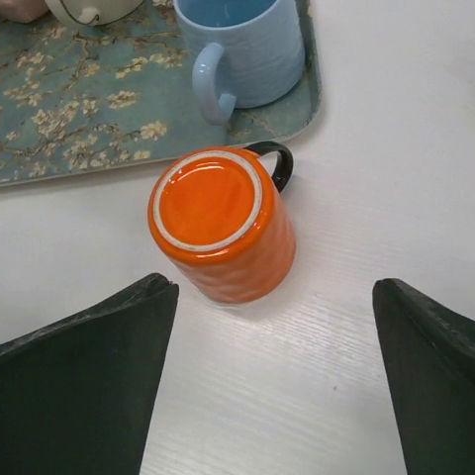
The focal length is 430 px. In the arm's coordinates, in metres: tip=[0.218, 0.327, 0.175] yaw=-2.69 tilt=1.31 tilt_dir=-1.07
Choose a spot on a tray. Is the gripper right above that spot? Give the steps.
Tray: at (39, 101)
Spot straight below the gripper: (317, 358)
Error right in the picture ≈ -0.273 m
Error up in the picture ≈ 0.253 m
Picture right, in the arm's axes = (cos(yaw), sin(yaw)) = (cos(-2.69), sin(-2.69)) = (-0.900, -0.436)
Picture up, in the arm's axes = (-sin(yaw), cos(yaw)) = (0.436, -0.900)
Move = error right × picture right + error up × picture up = -0.273 × (-0.900, -0.436) + 0.253 × (0.436, -0.900) = (0.356, -0.109) m
New position = tip + move = (0.218, 0.327) + (0.356, -0.109) = (0.574, 0.218) m
Distance to move = √(0.356² + (-0.109)²) = 0.372 m
Lined up (within 0.02 m)? 0.372 ≥ 0.02, so no
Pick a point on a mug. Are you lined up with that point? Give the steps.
Mug: at (242, 35)
Spot straight below the gripper: (317, 358)
Error right in the picture ≈ -0.040 m
Error up in the picture ≈ 0.217 m
Picture right, in the arm's axes = (cos(yaw), sin(yaw)) = (cos(-2.69), sin(-2.69)) = (-0.900, -0.436)
Picture up, in the arm's axes = (-sin(yaw), cos(yaw)) = (0.436, -0.900)
Move = error right × picture right + error up × picture up = -0.040 × (-0.900, -0.436) + 0.217 × (0.436, -0.900) = (0.131, -0.178) m
New position = tip + move = (0.218, 0.327) + (0.131, -0.178) = (0.349, 0.149) m
Distance to move = √(0.131² + (-0.178)²) = 0.221 m
Lined up (within 0.02 m)? 0.221 ≥ 0.02, so no
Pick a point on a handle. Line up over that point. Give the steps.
Handle: at (216, 104)
Spot straight below the gripper: (317, 358)
Error right in the picture ≈ -0.067 m
Error up in the picture ≈ 0.182 m
Picture right, in the arm's axes = (cos(yaw), sin(yaw)) = (cos(-2.69), sin(-2.69)) = (-0.900, -0.436)
Picture up, in the arm's axes = (-sin(yaw), cos(yaw)) = (0.436, -0.900)
Move = error right × picture right + error up × picture up = -0.067 × (-0.900, -0.436) + 0.182 × (0.436, -0.900) = (0.140, -0.135) m
New position = tip + move = (0.218, 0.327) + (0.140, -0.135) = (0.358, 0.192) m
Distance to move = √(0.140² + (-0.135)²) = 0.194 m
Lined up to begin with (within 0.02 m)? 0.194 ≥ 0.02, so no
